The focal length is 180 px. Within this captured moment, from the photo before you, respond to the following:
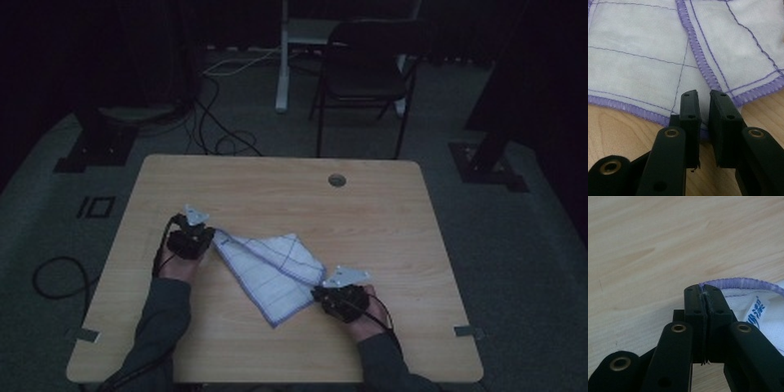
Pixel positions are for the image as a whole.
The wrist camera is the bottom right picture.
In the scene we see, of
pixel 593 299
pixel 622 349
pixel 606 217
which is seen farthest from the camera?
pixel 606 217

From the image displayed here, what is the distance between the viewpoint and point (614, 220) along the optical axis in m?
0.216

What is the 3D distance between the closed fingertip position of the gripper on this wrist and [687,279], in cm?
5.8

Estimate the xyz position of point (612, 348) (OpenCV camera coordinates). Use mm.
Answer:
(-59, 43, 139)

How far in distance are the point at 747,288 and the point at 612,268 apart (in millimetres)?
133

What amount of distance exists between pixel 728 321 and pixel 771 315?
8.2cm

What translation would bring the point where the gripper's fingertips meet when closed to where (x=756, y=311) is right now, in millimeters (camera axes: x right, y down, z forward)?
(47, 6, 27)

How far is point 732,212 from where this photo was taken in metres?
0.210

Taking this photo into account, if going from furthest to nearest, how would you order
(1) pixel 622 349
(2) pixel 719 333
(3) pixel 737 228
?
(3) pixel 737 228
(1) pixel 622 349
(2) pixel 719 333

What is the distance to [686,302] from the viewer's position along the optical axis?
9.1 cm

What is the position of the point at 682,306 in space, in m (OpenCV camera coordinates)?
(-0.003, 0.011, 0.154)

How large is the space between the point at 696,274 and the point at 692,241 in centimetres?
4.4

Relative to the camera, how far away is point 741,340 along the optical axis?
6.6 centimetres

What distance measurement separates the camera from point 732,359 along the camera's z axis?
74 mm

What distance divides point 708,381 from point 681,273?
0.096m

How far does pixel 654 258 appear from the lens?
0.182 m

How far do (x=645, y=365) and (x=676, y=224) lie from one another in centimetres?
17.8

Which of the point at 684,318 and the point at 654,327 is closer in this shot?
the point at 684,318

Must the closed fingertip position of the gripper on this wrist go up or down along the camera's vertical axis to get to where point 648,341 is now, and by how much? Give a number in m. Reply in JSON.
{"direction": "down", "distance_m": 0.030}

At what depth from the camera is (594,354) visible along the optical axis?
0.138 meters

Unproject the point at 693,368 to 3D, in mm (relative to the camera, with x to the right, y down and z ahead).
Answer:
(6, 54, 129)

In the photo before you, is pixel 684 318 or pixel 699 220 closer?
pixel 684 318

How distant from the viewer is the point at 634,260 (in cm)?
18.2

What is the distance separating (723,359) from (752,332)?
0.83 inches

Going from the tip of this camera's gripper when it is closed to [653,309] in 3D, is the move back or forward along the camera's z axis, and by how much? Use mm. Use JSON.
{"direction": "forward", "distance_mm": 41}

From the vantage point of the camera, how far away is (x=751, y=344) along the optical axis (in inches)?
2.52

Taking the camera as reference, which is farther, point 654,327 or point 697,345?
point 654,327
